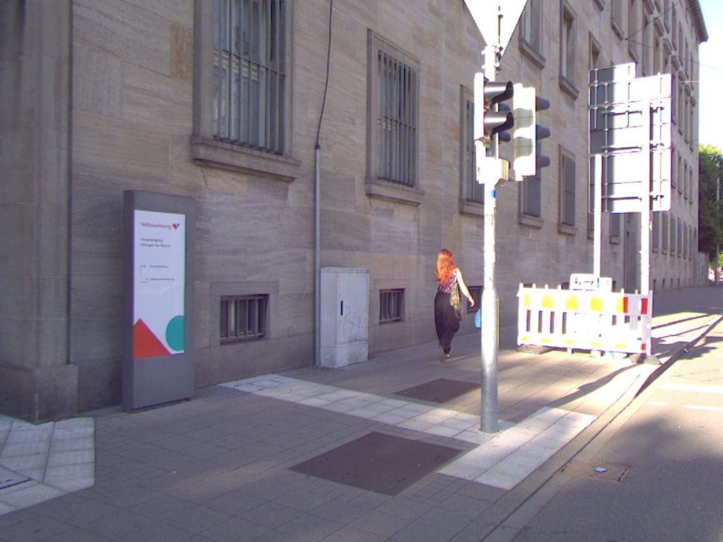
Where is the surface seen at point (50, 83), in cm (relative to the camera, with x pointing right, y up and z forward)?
(-261, 153, 592)

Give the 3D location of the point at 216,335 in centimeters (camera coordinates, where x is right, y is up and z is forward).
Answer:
(-157, -68, 751)

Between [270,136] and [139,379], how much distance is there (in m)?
3.52

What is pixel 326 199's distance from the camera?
918cm

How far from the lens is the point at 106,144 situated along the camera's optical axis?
640 cm

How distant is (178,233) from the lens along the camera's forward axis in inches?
261

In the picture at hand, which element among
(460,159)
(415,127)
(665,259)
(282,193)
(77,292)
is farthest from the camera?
(665,259)

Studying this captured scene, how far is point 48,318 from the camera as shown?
5.91 metres

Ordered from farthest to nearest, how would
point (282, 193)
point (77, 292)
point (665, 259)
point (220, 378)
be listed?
point (665, 259), point (282, 193), point (220, 378), point (77, 292)

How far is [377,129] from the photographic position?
10198 millimetres

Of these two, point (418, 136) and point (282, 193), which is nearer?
point (282, 193)

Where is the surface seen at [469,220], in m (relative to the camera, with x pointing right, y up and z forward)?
(2.20, 0.98, 13.21)

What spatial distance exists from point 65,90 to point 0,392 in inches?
101

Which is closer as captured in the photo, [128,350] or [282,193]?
[128,350]

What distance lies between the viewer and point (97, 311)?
20.7 feet

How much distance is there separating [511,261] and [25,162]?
1117 centimetres

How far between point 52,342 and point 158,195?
1524 millimetres

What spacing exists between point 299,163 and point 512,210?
7950 millimetres

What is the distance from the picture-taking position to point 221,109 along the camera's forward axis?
801 centimetres

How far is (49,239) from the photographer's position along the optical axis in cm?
591

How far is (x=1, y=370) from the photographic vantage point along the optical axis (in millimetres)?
6048

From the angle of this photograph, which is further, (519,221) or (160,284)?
(519,221)

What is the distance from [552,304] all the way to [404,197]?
298 centimetres
